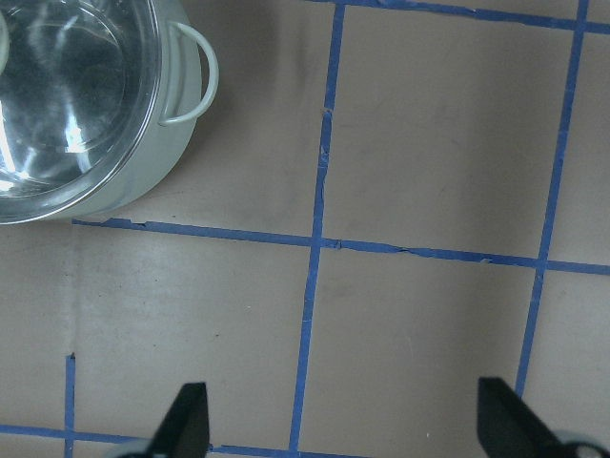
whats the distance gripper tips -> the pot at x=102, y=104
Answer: About 34.3 centimetres from the pot at x=102, y=104.
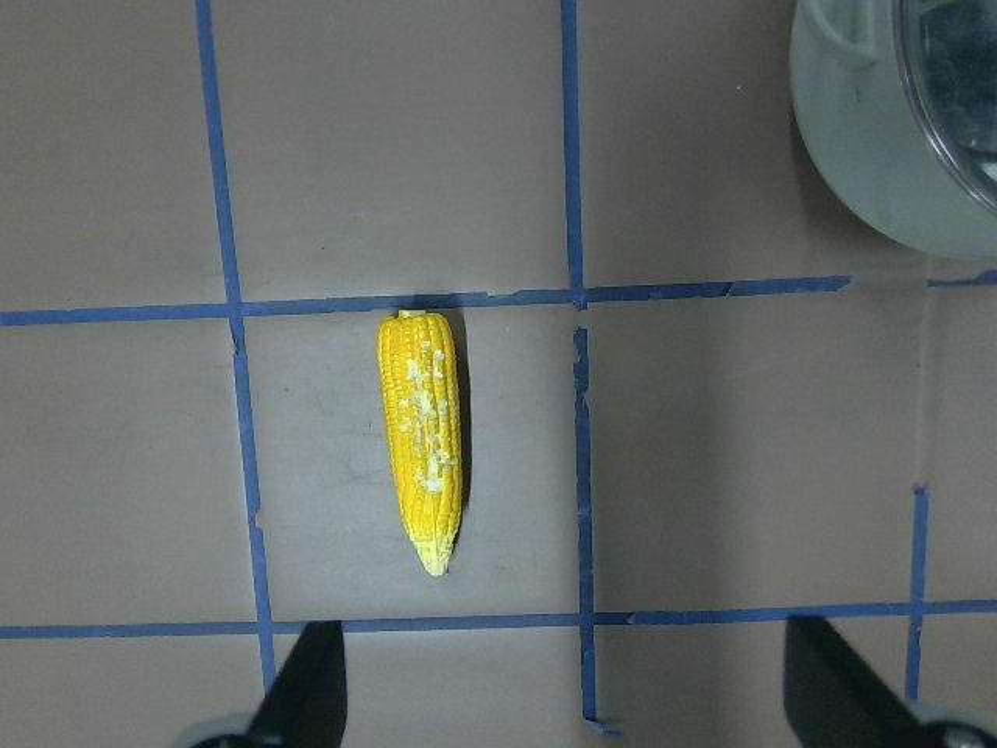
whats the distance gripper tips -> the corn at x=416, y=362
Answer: About 30.8 centimetres from the corn at x=416, y=362.
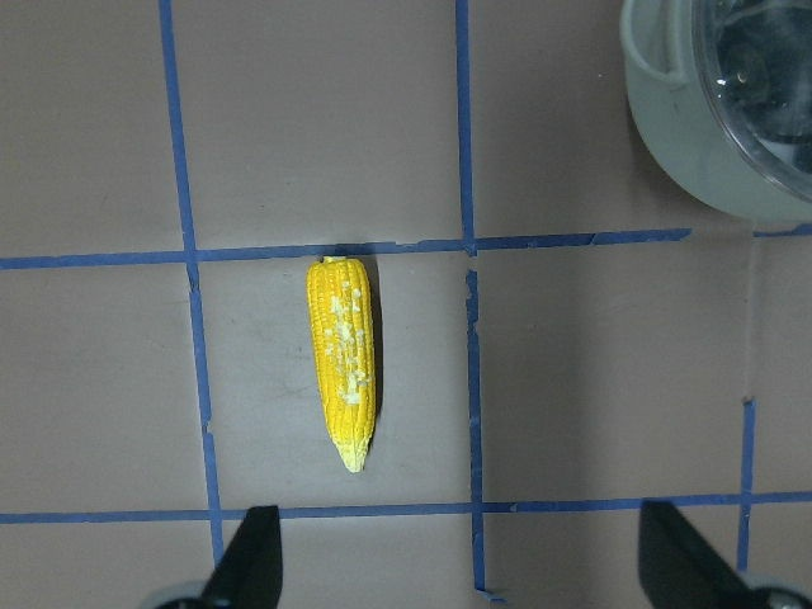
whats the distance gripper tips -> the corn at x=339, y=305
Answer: About 30.8 centimetres from the corn at x=339, y=305.
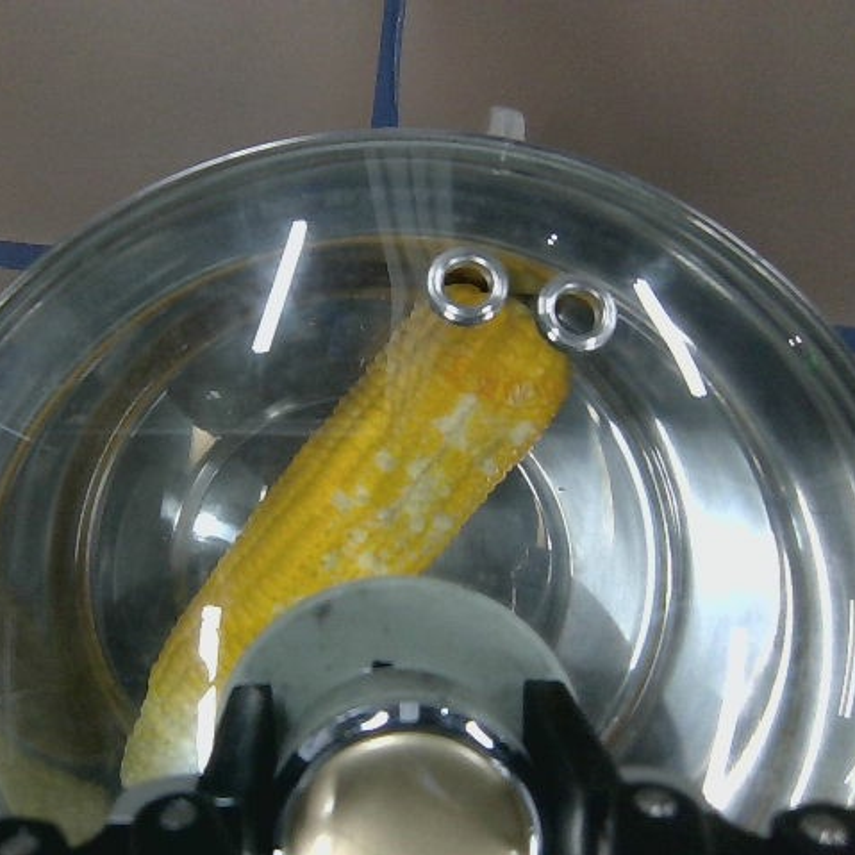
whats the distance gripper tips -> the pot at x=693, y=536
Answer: About 13.2 centimetres from the pot at x=693, y=536.
